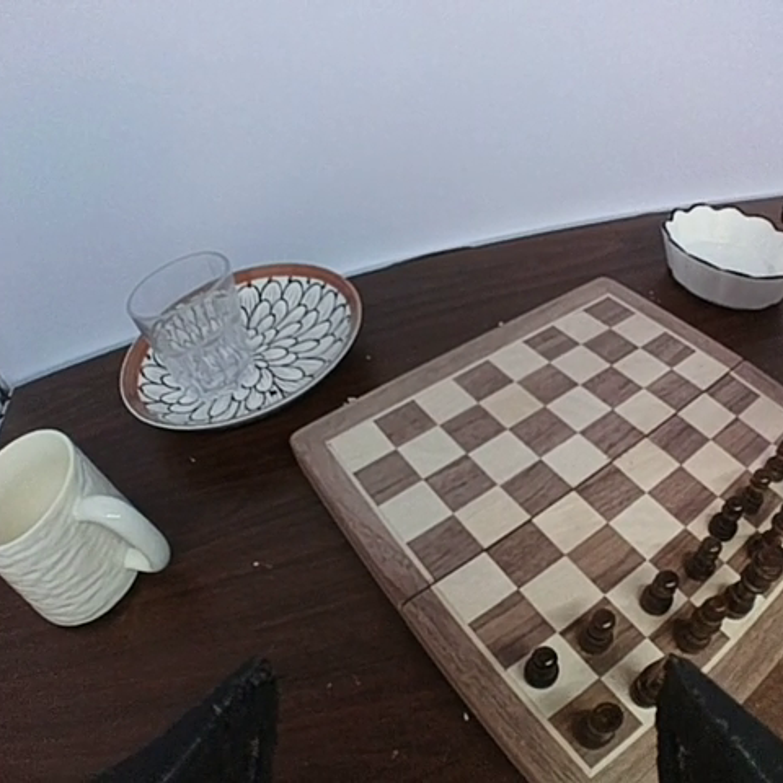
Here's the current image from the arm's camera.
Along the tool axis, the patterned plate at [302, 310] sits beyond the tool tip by 15.4 in.
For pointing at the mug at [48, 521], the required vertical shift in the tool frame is down.
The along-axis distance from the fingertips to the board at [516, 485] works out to 7.7 in.
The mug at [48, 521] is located 10.3 in from the end effector's fingertips.
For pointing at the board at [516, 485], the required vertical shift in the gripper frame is down.
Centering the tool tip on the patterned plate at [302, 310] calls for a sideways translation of 5.8 in left.
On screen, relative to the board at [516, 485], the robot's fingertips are lower.
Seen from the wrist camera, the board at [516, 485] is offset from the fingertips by 1.0 in right.
